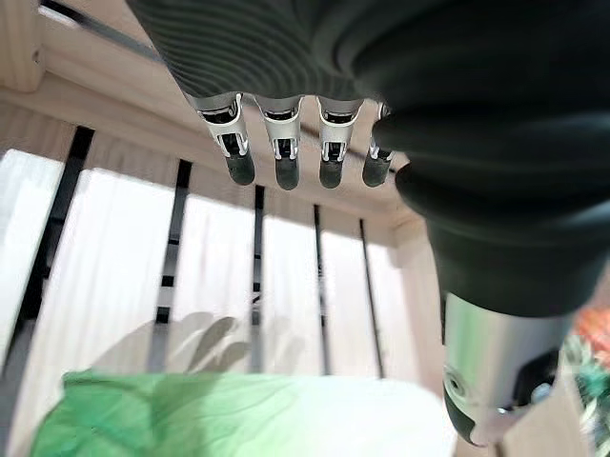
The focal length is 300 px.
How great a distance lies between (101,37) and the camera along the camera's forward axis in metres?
0.207

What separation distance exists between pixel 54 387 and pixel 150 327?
0.064 metres

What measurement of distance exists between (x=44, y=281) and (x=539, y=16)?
0.900ft

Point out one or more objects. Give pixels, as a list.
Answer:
- green cabbage leaf (192, 419)

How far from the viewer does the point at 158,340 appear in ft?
0.769

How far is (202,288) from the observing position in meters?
0.266

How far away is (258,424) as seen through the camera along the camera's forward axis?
24.9cm

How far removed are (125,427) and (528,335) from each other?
0.246 m

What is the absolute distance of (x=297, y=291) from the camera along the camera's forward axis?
1.063ft

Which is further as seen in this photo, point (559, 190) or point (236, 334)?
point (236, 334)

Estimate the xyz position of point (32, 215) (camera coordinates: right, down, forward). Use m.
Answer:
(-0.196, -0.022, 0.210)

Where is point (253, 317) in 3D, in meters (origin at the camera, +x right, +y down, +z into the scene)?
(-0.056, 0.069, 0.285)

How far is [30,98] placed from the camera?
225 mm

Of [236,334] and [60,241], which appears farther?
[236,334]

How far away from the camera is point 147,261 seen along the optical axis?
0.807 ft

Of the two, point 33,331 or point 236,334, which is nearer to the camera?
point 33,331

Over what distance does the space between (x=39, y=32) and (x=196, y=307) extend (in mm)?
219

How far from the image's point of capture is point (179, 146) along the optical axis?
0.291 m
